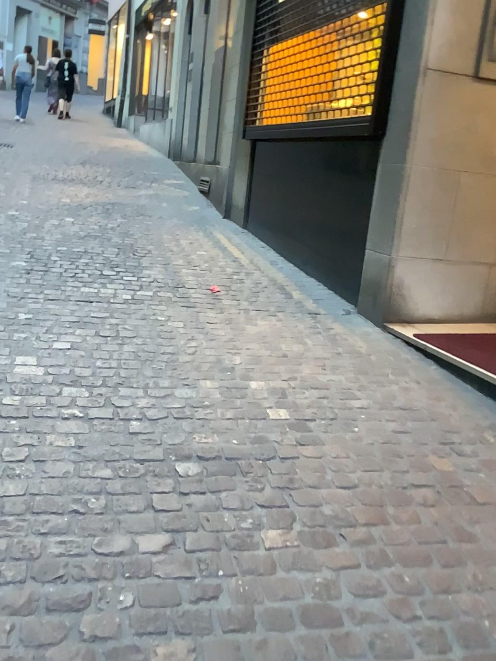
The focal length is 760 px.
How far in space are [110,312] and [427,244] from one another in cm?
181

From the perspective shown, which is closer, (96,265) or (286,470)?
(286,470)

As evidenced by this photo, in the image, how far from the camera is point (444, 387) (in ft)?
11.1

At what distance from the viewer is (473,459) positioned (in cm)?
270

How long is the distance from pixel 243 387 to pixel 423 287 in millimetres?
1646

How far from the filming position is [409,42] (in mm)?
4191

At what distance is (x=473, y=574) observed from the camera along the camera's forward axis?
203 cm

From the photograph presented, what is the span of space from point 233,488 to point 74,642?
2.63ft

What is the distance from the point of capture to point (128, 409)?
9.27ft

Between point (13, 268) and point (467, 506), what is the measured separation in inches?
125

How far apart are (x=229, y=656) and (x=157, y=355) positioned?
75.5 inches

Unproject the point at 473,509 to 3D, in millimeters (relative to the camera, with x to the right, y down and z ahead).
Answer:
(700, 556, 2356)

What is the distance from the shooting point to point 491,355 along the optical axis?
12.0 ft

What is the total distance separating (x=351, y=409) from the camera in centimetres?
306

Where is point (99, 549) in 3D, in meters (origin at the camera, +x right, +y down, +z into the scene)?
(-0.38, 0.56, 1.96)

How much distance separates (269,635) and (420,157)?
10.2 ft

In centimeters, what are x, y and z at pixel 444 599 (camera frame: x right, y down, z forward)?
(50, 68, 192)

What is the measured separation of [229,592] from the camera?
1.85 meters

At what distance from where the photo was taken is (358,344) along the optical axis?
154 inches
